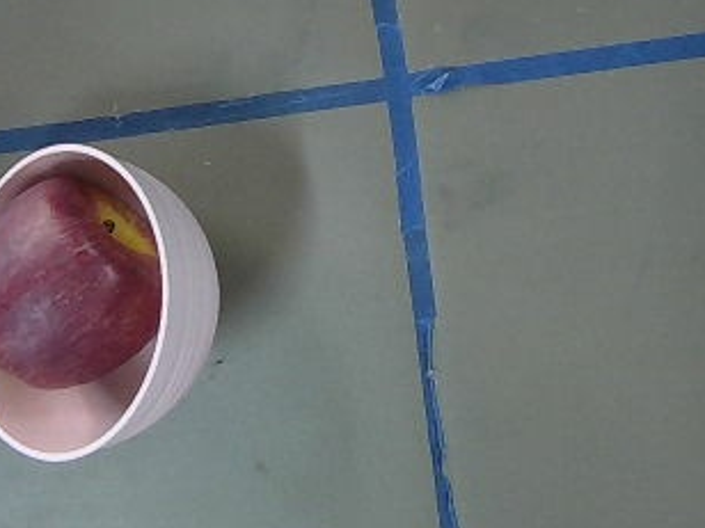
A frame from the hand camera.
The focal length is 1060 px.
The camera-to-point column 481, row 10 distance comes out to 42.8 centimetres.
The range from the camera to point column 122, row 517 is 48.9 centimetres.
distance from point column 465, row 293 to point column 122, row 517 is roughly 18.6 centimetres
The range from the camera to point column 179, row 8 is 43.4 centimetres.
